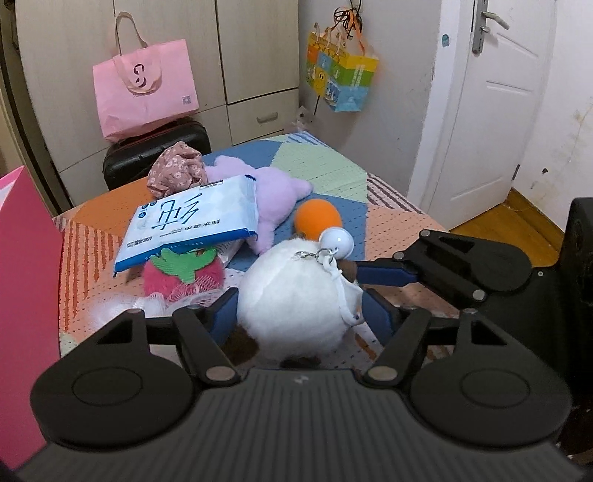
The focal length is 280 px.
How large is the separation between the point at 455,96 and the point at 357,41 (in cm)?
33.6

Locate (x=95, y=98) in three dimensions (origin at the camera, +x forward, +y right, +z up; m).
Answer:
(0.641, -0.664, 0.426)

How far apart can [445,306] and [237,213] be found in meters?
0.181

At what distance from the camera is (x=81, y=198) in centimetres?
79.5

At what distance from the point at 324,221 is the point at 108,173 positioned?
741 millimetres

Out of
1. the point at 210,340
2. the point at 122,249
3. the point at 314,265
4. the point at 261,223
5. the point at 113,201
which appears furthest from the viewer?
the point at 113,201

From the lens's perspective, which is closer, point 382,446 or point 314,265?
point 382,446

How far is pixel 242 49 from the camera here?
861 mm

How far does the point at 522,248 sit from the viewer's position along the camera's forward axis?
1078mm

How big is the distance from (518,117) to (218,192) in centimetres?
129.0

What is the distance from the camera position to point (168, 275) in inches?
6.92

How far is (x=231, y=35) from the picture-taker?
798mm

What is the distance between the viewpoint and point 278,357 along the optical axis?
0.133m

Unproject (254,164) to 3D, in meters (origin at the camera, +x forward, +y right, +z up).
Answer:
(0.356, -0.059, 0.085)

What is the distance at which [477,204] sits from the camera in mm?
1133

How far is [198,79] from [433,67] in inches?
30.16

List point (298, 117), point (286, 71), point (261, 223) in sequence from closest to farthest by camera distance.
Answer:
1. point (261, 223)
2. point (286, 71)
3. point (298, 117)

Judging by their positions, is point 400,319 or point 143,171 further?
point 143,171

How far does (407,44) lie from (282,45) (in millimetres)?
557

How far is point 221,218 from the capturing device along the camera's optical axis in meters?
0.195

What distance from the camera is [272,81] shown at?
3.347 ft

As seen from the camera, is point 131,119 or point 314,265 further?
point 131,119

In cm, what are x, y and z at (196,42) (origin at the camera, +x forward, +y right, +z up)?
(74.6, -35.4, 64.0)
